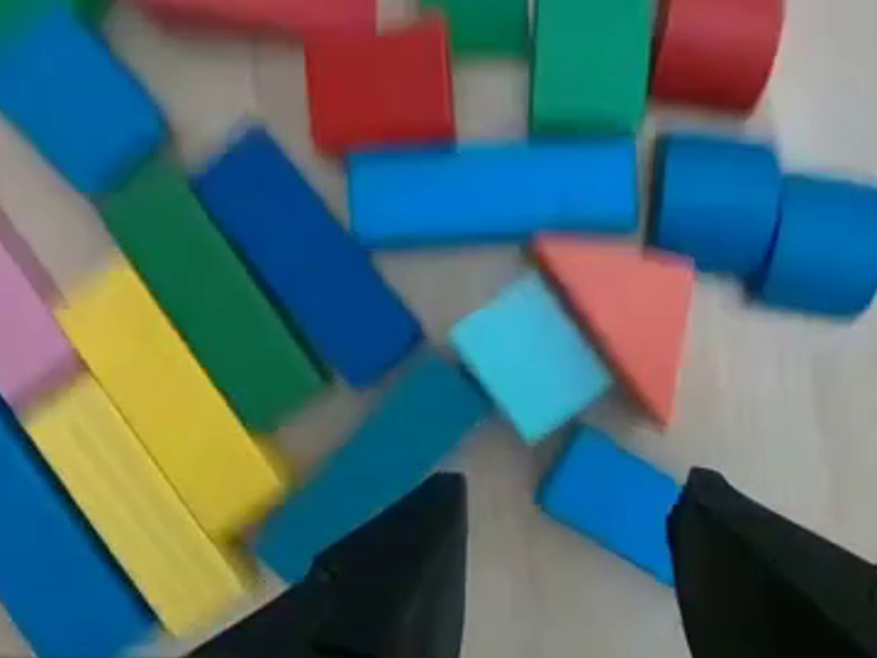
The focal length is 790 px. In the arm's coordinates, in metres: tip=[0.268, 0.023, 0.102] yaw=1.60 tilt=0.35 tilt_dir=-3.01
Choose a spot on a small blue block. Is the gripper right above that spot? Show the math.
Small blue block: pixel (610, 505)
Going straight down, the gripper lands at: (558, 429)
Error right in the picture ≈ 0.013 m
Error up in the picture ≈ -0.020 m
Picture right, in the arm's axes = (cos(yaw), sin(yaw)) = (cos(1.60), sin(1.60)) = (-0.029, 1.000)
Picture up, in the arm's axes = (-sin(yaw), cos(yaw)) = (-1.000, -0.029)
Move = error right · picture right + error up · picture up = 0.013 · (-0.029, 1.000) + (-0.020) · (-1.000, -0.029) = (0.020, 0.014) m
New position = tip + move = (0.268, 0.023) + (0.020, 0.014) = (0.288, 0.037) m
Distance to move = √(0.020² + 0.014²) = 0.024 m
Lined up (within 0.02 m)? 0.024 ≥ 0.02, so no
